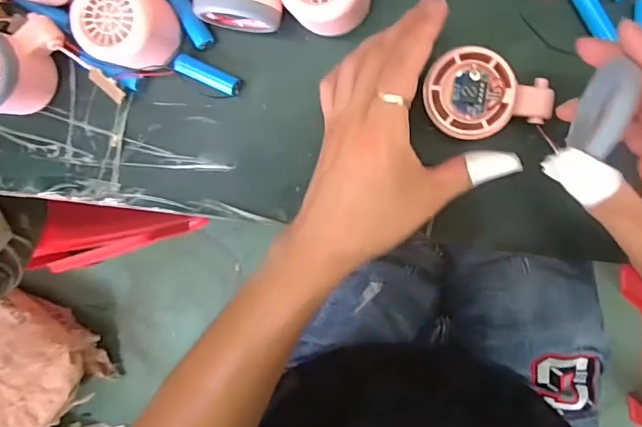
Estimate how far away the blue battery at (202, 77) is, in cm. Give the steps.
Edge pixels: (173, 59), (239, 90)
True size ≈ 5.5 cm
Apparent size = sqrt((239 - 173)^2 + (90 - 59)^2) = 73 px
Focal length ≈ 500 px
Depth = focal length * true size / apparent size = 500 * 5.5 / 73 = 37.7 cm
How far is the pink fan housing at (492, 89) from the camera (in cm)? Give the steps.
Edge pixels: (422, 94), (555, 94)
True size ≈ 8.7 cm
Apparent size = 555 - 422 = 133 px
Depth = focal length * true size / apparent size = 500 * 8.7 / 133 = 32.7 cm
